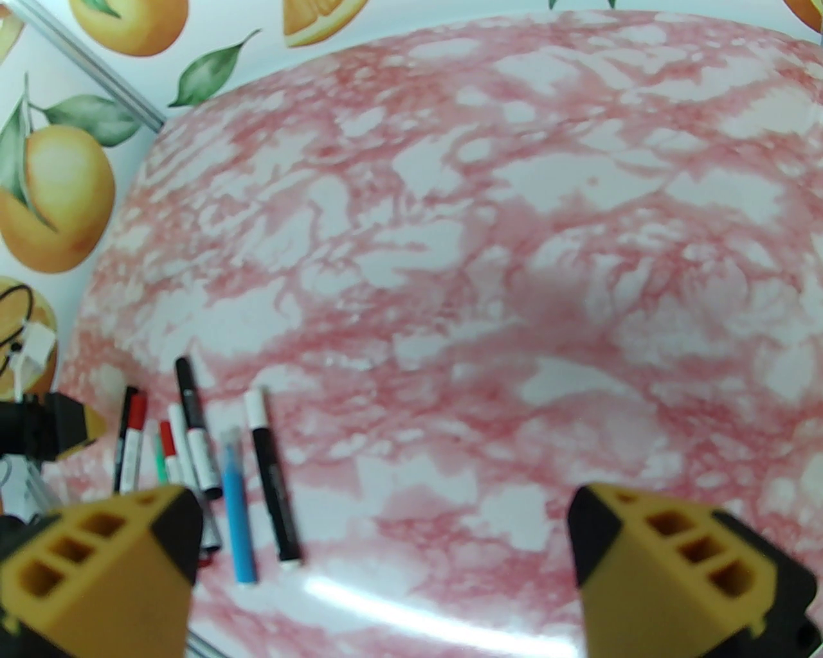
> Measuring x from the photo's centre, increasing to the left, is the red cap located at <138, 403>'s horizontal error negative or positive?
positive
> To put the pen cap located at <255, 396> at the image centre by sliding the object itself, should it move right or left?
right
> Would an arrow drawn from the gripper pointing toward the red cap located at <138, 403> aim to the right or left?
left
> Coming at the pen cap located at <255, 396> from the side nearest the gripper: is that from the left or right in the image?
right
